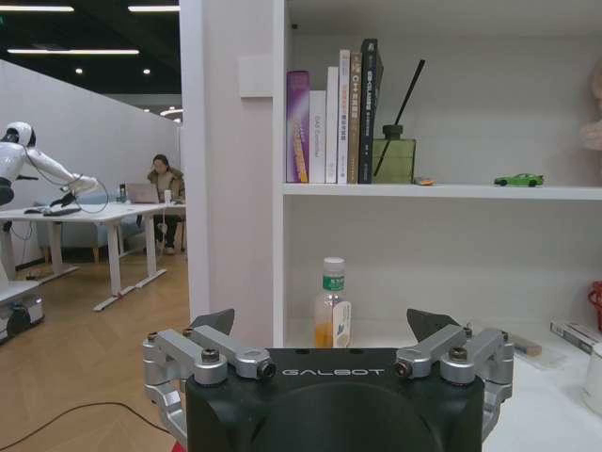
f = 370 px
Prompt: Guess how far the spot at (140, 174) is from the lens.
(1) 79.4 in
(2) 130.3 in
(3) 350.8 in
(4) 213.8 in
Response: 4

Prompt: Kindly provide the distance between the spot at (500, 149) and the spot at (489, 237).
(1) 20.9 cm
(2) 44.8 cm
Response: 1

